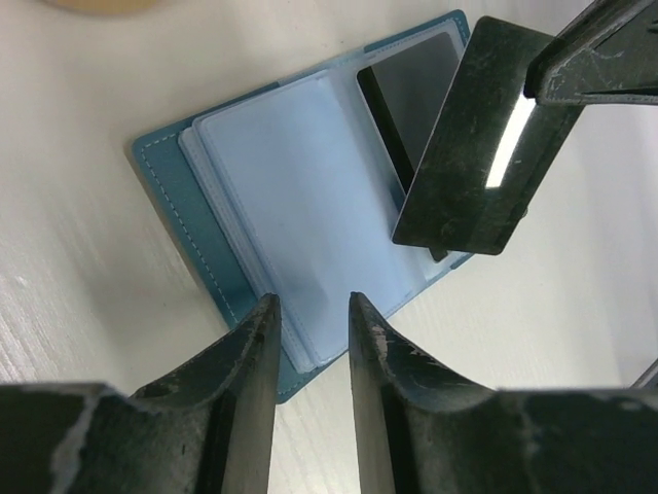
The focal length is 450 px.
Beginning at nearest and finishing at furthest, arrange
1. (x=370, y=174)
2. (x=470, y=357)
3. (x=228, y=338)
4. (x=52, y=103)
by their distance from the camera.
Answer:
(x=228, y=338) < (x=52, y=103) < (x=370, y=174) < (x=470, y=357)

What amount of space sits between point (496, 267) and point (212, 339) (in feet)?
0.47

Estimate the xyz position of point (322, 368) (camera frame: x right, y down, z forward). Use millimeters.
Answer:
(-3, 47, 170)

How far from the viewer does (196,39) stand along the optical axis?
5.91 inches

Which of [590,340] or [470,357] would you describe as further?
[590,340]

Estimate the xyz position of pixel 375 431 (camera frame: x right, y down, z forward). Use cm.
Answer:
(0.8, 3.1, 7.5)

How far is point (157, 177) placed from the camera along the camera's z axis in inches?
5.47

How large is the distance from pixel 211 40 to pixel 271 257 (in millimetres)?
78

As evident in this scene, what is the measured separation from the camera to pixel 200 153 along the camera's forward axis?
142mm

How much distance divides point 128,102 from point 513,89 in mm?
128

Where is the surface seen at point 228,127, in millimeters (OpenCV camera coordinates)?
(-33, -40, 146)

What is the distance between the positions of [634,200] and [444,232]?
183 millimetres

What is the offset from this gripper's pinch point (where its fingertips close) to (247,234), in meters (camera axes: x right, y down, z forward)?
(-0.023, -0.023, 0.001)

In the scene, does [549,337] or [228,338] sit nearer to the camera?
[228,338]

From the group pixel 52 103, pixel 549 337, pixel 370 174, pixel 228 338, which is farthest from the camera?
pixel 549 337

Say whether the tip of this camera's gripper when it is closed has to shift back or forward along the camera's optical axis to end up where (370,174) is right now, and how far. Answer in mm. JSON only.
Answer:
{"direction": "forward", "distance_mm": 25}

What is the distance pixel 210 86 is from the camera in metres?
0.15

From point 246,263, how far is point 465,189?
88 mm

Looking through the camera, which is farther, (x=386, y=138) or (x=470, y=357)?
(x=470, y=357)

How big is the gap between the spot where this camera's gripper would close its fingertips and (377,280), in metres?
0.04

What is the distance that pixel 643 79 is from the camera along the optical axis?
5.85 inches

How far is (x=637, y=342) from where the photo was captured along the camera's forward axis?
0.29 metres

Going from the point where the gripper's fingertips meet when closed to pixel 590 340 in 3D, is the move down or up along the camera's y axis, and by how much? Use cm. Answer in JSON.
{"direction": "down", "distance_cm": 3.6}

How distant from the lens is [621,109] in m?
0.28

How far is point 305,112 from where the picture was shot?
0.16 metres

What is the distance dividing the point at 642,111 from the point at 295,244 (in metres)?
0.26

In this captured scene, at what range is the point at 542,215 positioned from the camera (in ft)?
0.79
